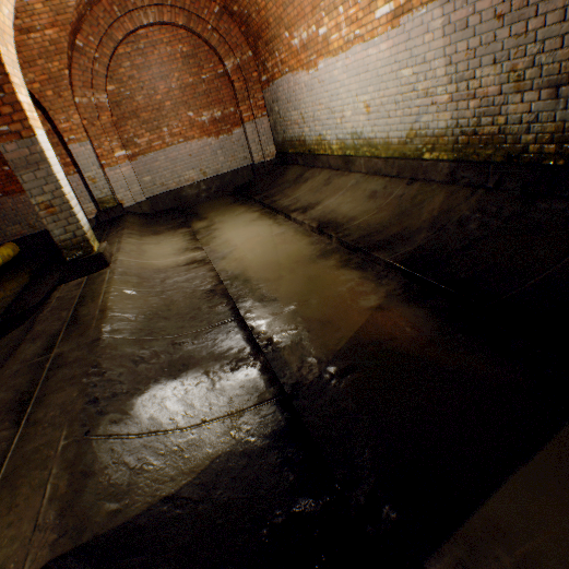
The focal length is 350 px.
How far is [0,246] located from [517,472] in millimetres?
10948

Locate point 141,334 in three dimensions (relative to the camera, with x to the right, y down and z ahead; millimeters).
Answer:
(-1369, 484, 3236)

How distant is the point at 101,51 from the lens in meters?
7.91

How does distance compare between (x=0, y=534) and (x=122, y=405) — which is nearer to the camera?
(x=0, y=534)

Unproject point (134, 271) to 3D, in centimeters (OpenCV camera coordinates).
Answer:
(-213, -18, 483)

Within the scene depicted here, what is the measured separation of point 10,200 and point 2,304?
4008 mm

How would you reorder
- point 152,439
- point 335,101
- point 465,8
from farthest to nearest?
point 335,101, point 465,8, point 152,439

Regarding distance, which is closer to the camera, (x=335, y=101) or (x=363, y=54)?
(x=363, y=54)

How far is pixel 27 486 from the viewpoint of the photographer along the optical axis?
1698 mm

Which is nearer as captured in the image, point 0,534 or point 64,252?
point 0,534

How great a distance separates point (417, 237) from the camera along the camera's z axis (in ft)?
13.3

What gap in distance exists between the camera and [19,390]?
2.53 meters

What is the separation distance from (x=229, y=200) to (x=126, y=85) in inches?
145

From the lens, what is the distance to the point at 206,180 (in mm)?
9913

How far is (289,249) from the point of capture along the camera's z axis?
5.13 m

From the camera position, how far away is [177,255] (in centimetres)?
570

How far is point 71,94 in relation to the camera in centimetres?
760

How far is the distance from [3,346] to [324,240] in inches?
172

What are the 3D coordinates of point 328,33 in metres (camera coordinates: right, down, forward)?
(0.68, -4.02, 5.80)

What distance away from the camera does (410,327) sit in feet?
9.62

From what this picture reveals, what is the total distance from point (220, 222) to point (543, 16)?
18.9 feet

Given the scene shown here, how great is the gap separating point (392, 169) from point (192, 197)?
623 centimetres

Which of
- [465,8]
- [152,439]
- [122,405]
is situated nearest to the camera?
[152,439]
